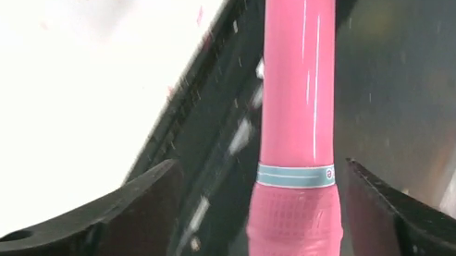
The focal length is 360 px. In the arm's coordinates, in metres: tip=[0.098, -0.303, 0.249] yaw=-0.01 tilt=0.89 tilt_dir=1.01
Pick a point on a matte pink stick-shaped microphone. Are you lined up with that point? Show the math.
Matte pink stick-shaped microphone: pixel (294, 221)
Where the gripper would land if lowered straight down: (138, 113)
Error right in the image ≈ 0.013 m
Error up in the image ≈ -0.024 m
Image right, in the arm's axes = (cos(yaw), sin(yaw)) = (cos(-0.01), sin(-0.01)) = (1.000, -0.010)
Image up, in the arm's axes = (-sin(yaw), cos(yaw)) = (0.010, 1.000)
Move = error right × image right + error up × image up = 0.013 × (1.000, -0.010) + (-0.024) × (0.010, 1.000) = (0.013, -0.024) m
Target = tip + move = (0.098, -0.303) + (0.013, -0.024) = (0.111, -0.327) m
Length of the move = √(0.013² + (-0.024)²) = 0.027 m
Lined up (within 0.02 m)? 0.027 ≥ 0.02, so no
